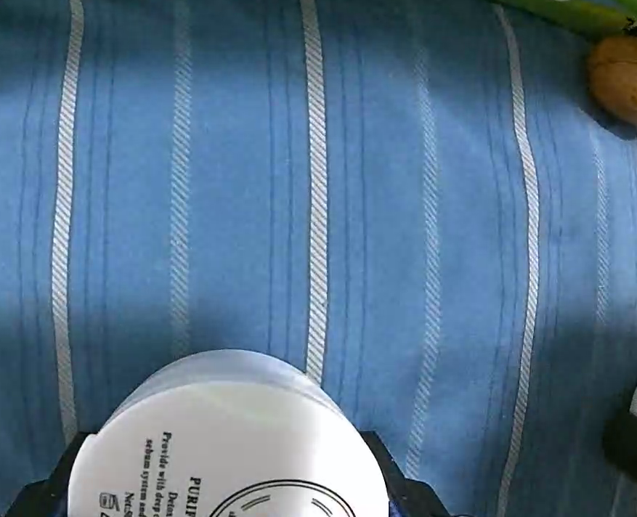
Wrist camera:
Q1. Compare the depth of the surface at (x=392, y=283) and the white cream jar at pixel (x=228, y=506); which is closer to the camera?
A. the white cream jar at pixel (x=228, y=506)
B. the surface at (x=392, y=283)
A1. A.

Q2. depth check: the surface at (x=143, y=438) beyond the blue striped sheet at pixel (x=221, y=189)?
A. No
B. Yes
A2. A.

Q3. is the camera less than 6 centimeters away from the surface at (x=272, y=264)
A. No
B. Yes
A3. A.

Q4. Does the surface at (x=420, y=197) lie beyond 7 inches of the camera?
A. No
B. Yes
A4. A.

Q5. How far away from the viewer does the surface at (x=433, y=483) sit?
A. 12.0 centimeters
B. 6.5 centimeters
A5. A.

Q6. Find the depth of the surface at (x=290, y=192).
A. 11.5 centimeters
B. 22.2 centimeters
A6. A.

